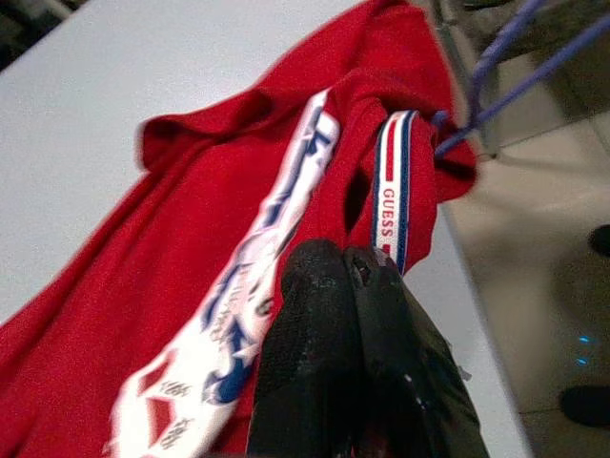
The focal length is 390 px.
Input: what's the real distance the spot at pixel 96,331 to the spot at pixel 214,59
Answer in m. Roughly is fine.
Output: They're about 0.26 metres apart.
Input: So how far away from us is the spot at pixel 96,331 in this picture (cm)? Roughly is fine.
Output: I'd estimate 24 centimetres.
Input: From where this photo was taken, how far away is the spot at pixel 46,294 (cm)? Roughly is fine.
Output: It's roughly 28 centimetres from the lens.
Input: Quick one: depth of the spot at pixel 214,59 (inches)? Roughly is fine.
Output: The camera is 14 inches from the spot at pixel 214,59.
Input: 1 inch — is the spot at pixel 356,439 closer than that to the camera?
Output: no
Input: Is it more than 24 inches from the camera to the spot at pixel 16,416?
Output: no
